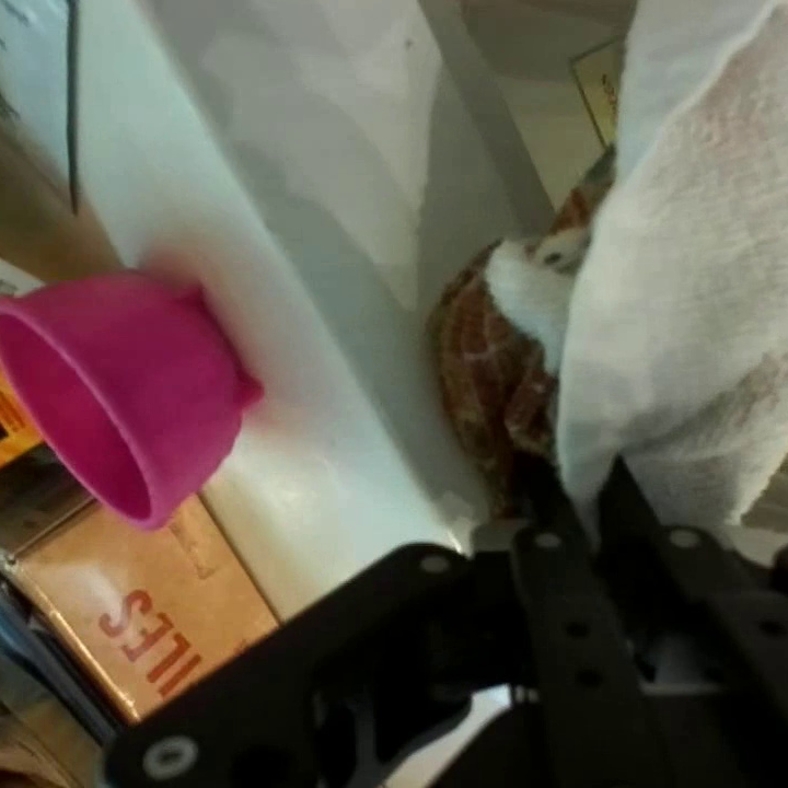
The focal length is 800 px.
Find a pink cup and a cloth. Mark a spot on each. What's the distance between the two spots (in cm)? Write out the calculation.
Pink cup: pixel (129, 382), depth ≈ 15.5 cm
Cloth: pixel (709, 285), depth ≈ 13.4 cm
Gap in the image plane ≈ 10.6 cm
Depth gap = 15.5 - 13.4 = 2.1 cm
Distance = √(gap in the image plane² + depth gap²) = √(10.6² + 2.1²) = 10.8 cm
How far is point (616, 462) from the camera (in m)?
0.150
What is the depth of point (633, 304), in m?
0.136
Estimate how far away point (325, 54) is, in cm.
15.0
